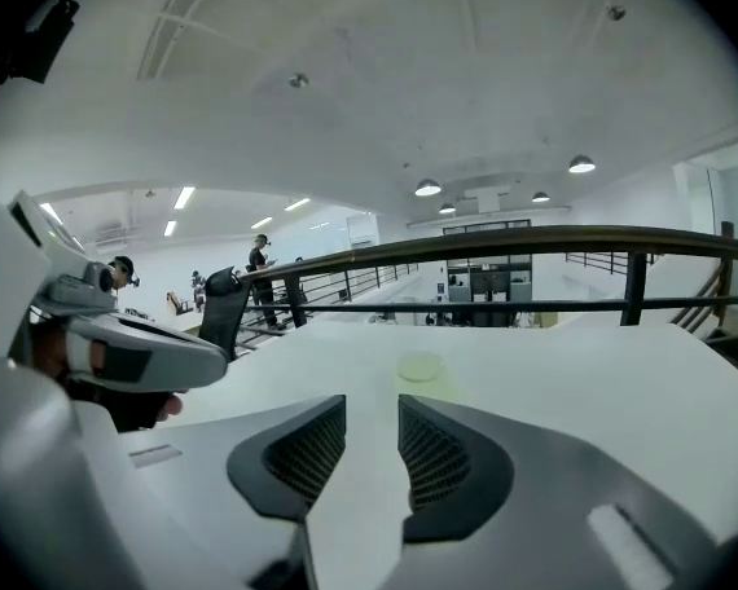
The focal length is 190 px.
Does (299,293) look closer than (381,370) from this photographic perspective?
No

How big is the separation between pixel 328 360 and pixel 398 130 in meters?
4.189

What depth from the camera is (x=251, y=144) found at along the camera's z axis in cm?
201.3

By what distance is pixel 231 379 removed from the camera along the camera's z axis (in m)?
0.391

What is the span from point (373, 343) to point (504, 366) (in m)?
0.313

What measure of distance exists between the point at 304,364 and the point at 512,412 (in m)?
0.425

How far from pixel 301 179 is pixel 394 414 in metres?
3.454

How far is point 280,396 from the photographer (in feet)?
1.087

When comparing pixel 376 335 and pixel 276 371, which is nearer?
pixel 276 371

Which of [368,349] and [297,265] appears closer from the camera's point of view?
[368,349]

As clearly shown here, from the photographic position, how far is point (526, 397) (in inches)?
9.06

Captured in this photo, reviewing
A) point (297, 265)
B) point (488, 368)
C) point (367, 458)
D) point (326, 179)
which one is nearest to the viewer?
point (367, 458)

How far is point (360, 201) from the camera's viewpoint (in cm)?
415.2

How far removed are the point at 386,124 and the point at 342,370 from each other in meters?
4.064

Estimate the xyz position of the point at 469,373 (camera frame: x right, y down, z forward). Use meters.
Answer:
(0.185, 0.144, 0.320)

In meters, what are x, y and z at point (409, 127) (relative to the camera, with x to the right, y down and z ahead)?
(0.735, -3.126, 2.987)

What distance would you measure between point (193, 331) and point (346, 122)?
364.1 cm

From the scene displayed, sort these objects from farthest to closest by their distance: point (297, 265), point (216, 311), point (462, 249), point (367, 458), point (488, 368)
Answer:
point (216, 311)
point (297, 265)
point (462, 249)
point (488, 368)
point (367, 458)

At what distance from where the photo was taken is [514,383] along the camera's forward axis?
26.7 cm

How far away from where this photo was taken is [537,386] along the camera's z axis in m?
0.243

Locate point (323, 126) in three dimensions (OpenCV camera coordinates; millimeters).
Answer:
(-763, -2780, 2631)

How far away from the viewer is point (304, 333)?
63.6 centimetres

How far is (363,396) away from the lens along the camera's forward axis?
314mm
